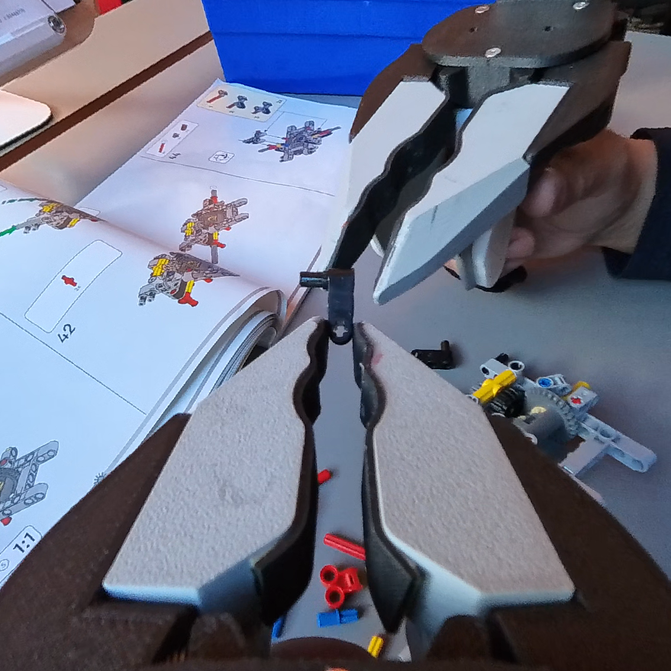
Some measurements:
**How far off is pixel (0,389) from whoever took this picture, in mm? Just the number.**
232

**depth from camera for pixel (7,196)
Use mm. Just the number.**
280

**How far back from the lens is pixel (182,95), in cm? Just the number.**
47.6

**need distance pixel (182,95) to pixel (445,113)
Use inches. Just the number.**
14.7

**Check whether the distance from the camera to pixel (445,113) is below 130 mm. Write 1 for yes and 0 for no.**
0

